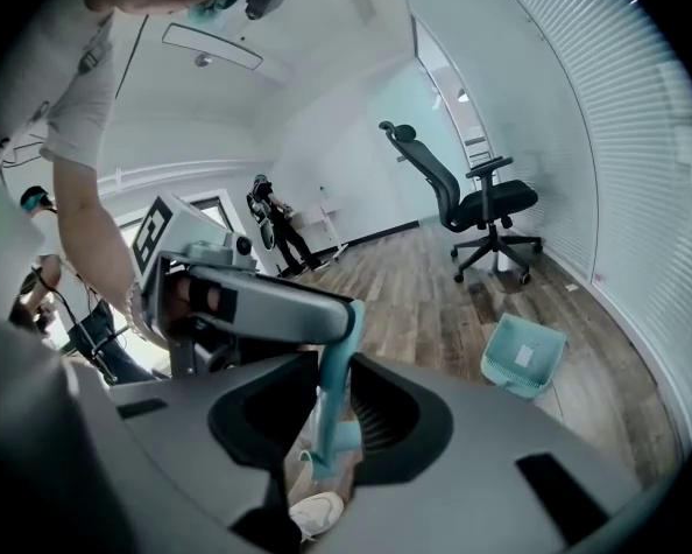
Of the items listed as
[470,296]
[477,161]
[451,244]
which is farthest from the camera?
[477,161]

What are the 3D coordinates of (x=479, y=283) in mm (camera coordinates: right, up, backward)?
(800, -46, -921)

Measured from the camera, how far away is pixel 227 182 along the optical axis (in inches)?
90.77

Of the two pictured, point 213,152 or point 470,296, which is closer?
point 470,296

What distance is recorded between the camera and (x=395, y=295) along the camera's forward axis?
1.219m

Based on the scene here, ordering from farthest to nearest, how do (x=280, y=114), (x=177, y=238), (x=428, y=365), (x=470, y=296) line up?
(x=280, y=114) → (x=470, y=296) → (x=428, y=365) → (x=177, y=238)

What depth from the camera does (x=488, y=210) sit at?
0.714 m

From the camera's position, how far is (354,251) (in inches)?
106.93

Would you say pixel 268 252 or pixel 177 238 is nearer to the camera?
pixel 177 238

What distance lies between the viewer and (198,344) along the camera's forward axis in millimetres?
113

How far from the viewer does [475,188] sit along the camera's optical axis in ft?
6.246

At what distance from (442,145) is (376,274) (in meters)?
1.929

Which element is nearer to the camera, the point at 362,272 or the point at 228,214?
the point at 362,272

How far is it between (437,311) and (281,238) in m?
2.388

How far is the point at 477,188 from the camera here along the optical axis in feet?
6.217

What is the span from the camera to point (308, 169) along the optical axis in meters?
2.569

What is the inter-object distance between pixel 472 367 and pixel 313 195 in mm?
2975

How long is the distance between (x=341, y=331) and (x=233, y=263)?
0.391 ft

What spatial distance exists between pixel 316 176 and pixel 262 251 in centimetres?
154.2

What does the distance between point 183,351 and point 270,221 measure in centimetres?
247.7

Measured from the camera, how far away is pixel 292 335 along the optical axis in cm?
9.5

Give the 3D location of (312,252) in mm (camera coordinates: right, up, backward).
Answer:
(-629, 465, -3277)

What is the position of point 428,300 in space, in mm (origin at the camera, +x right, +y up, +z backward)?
(501, -143, -1022)
